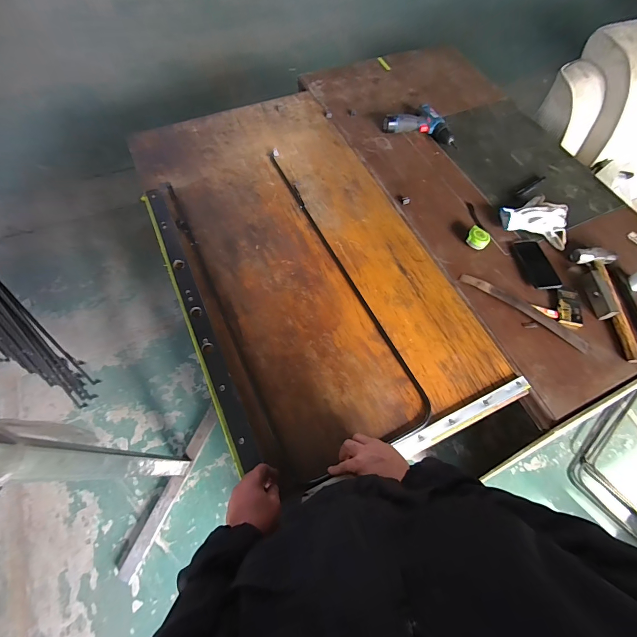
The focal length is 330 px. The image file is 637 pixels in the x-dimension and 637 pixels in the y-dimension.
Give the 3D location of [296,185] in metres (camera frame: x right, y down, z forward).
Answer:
(-0.065, -0.395, 0.982)

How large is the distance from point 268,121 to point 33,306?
1.404 meters

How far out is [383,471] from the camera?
55.9 centimetres

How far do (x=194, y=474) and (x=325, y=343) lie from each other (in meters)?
0.954

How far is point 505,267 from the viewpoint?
34.66 inches

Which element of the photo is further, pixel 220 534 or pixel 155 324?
pixel 155 324

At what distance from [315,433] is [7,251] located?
1889 millimetres

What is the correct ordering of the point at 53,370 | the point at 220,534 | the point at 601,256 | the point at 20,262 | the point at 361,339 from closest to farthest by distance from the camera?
the point at 220,534
the point at 361,339
the point at 601,256
the point at 53,370
the point at 20,262

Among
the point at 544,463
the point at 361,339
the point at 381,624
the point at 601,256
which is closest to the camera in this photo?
the point at 381,624

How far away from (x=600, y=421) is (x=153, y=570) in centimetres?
189.8

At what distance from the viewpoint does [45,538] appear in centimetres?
121.8

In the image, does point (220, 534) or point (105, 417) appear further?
point (105, 417)

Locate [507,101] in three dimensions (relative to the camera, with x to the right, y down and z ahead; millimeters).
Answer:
(696, -796, 1215)

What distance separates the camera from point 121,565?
3.871 feet

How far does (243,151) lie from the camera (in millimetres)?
1031

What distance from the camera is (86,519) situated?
1249 mm

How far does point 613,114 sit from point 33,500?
8.345 ft

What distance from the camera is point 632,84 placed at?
44.95 inches

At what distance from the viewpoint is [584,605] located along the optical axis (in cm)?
19.4

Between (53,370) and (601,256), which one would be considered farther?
(53,370)

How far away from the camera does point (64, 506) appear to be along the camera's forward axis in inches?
49.38

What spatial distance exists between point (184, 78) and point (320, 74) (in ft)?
4.155

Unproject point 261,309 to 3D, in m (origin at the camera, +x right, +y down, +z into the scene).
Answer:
(-0.139, -0.022, 0.808)
